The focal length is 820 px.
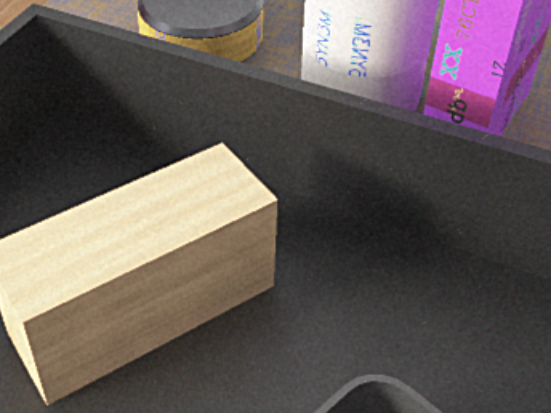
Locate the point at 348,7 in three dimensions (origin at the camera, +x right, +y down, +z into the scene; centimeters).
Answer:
(4.0, -10.9, 44.8)

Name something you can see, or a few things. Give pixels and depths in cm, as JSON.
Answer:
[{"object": "block", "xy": [133, 268], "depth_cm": 34.2}, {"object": "can", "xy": [204, 12], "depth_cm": 53.1}]

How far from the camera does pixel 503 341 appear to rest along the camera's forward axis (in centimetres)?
39.9

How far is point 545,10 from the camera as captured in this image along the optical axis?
466 mm

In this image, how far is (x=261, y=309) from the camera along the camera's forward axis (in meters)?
0.406

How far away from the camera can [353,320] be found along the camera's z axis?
40.3cm

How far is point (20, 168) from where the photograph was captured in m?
0.469

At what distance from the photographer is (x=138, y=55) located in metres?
0.442

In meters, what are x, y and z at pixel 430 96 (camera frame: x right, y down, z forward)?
(0.086, -0.062, 0.468)

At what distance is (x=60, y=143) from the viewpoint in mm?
486

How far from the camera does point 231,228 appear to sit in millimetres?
365
